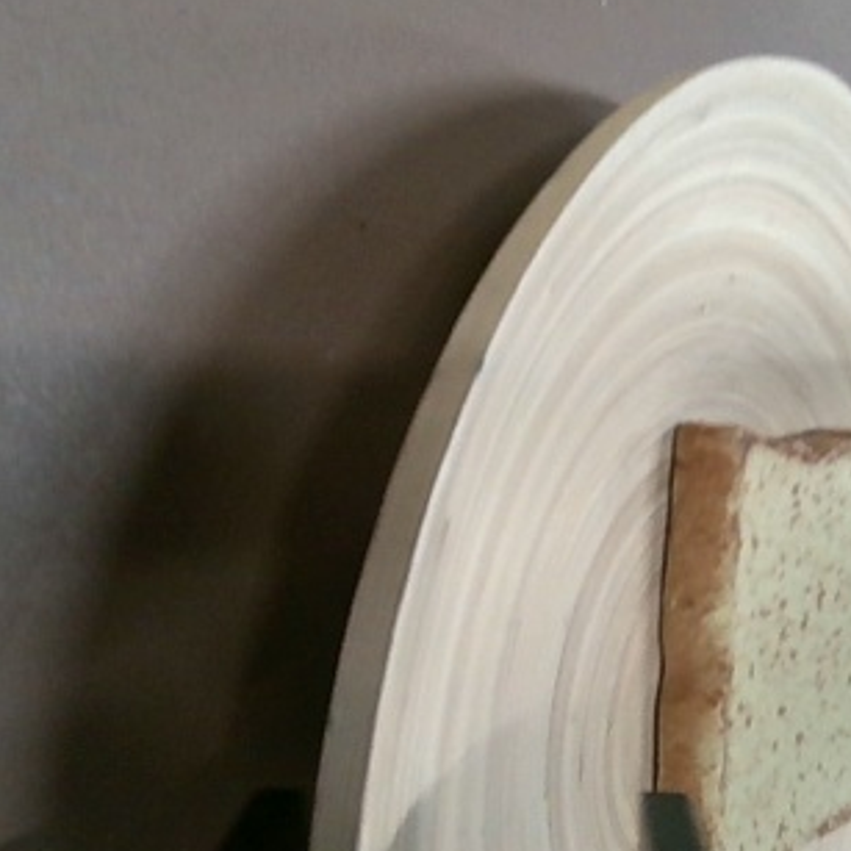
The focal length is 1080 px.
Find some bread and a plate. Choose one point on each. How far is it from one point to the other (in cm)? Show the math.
Bread: pixel (821, 622), depth ≈ 28.3 cm
Plate: pixel (558, 503), depth ≈ 21.0 cm
Gap in the image plane ≈ 7.8 cm
Depth gap = 28.3 − 21.0 = 7.3 cm
Straight-line distance = √(gap in the image plane² + depth gap²) = √(7.8² + 7.3²) = 10.7 cm
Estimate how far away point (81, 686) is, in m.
0.15
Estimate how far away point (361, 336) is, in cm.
19.0
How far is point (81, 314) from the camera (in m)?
0.15
